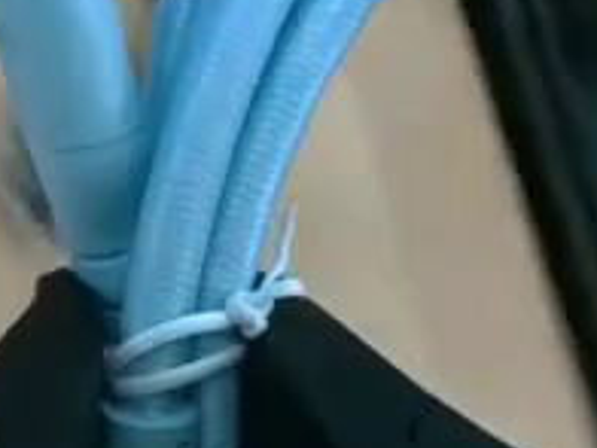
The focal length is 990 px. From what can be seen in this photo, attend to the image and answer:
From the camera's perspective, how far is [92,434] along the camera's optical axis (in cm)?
7.7

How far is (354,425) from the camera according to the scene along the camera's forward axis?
0.075 m

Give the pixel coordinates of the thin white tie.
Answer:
(169,348)

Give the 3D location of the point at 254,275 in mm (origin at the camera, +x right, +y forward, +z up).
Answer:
(-4, 92, -5)

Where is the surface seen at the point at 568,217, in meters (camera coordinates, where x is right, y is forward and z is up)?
(0.075, 0.310, 0.003)

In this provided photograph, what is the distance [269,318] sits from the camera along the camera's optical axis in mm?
94

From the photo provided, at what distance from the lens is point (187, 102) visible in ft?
0.287

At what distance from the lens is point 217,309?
0.094 m

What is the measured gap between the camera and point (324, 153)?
286mm

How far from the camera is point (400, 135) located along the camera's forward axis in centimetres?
30.1

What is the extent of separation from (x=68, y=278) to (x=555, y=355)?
230 millimetres

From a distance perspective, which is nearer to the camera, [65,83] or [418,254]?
[65,83]

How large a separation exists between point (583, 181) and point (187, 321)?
244 mm

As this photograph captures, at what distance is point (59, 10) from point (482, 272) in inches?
9.13

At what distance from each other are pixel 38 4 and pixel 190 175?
0.020m

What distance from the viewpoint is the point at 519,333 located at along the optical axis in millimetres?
304

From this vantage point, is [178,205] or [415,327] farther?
[415,327]
